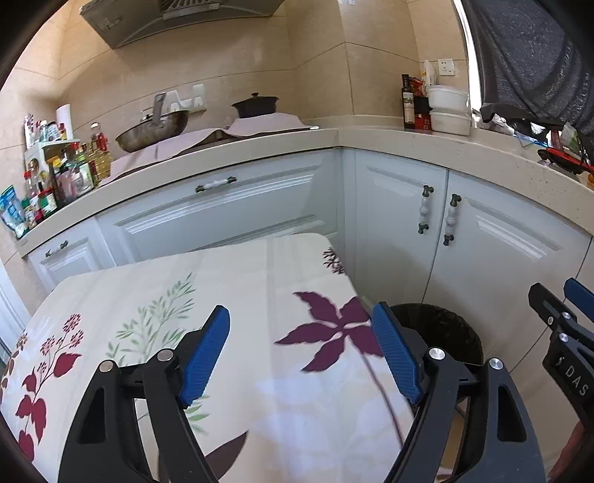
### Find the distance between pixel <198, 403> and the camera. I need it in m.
0.163 metres.

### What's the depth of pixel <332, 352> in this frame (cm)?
That's 20.7 centimetres.

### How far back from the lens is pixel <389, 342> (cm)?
It's roughly 8.9 centimetres from the lens.

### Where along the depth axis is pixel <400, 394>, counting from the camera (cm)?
Pixel <400, 394> sits about 15.5 centimetres away.

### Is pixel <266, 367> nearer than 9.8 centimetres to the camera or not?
no

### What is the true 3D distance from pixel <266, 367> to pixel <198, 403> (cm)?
The distance is about 7.8 centimetres.

